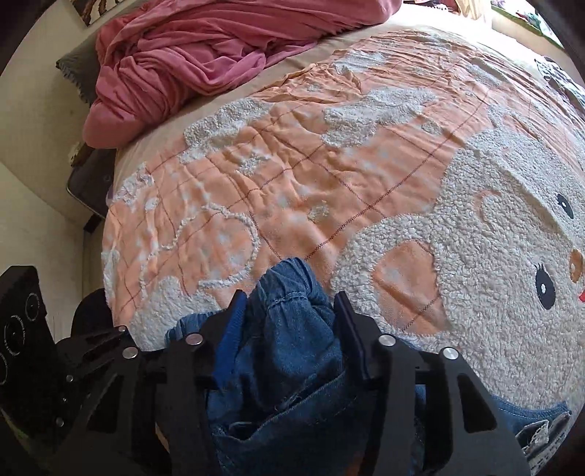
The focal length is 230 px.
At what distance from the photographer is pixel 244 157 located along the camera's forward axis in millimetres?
219

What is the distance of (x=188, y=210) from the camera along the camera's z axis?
7.97 inches

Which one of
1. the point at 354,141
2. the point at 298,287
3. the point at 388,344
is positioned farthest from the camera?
the point at 354,141

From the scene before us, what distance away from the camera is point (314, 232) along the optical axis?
0.520ft

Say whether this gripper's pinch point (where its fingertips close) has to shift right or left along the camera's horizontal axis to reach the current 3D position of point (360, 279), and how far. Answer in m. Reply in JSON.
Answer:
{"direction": "right", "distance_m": 0.042}

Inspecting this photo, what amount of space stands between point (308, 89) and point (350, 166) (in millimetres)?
172

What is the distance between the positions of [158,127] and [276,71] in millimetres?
284

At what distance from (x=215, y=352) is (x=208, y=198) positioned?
0.540 ft

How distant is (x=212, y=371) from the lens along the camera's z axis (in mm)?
60

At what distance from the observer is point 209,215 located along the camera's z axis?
191mm

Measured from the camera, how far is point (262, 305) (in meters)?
0.119

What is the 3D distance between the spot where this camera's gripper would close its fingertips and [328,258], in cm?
3.9

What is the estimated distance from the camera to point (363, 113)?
201 mm

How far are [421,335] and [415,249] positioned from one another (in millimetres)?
55

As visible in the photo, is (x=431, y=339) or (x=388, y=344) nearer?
(x=388, y=344)

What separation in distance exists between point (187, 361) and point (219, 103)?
1.381ft

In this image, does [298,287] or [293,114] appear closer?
[298,287]

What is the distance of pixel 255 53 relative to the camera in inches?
15.00

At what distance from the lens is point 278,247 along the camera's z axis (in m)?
0.161

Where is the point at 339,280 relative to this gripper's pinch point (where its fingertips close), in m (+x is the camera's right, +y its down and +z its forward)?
(0.030, -0.011, 0.008)

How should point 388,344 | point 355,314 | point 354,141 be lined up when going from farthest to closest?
1. point 354,141
2. point 355,314
3. point 388,344

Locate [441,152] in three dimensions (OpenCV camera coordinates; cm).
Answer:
(13.2, -7.7, 15.3)

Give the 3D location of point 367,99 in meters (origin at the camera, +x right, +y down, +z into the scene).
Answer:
(0.091, -0.167, 0.216)

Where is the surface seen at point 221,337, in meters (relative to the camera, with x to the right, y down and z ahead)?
(-0.026, 0.036, 0.076)

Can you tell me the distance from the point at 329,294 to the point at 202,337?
0.277 feet

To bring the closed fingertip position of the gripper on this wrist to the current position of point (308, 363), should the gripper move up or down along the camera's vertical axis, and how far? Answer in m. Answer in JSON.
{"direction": "down", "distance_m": 0.024}
